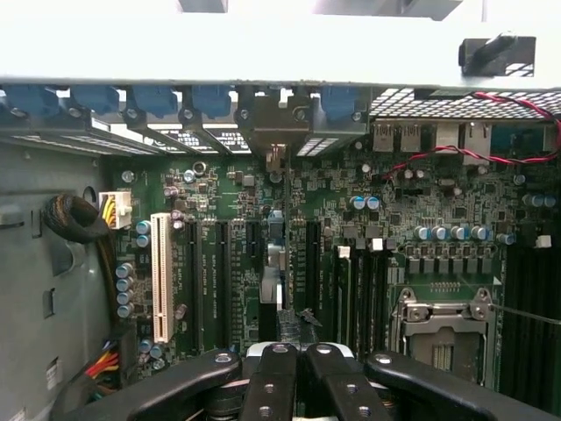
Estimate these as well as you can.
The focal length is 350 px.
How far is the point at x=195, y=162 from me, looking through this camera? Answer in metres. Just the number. 0.234
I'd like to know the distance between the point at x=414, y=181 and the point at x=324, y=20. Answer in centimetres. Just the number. 17.5
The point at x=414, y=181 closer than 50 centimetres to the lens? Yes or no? yes
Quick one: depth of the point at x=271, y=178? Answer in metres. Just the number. 0.234
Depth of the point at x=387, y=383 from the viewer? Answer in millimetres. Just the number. 94
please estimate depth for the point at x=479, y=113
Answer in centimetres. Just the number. 18.9
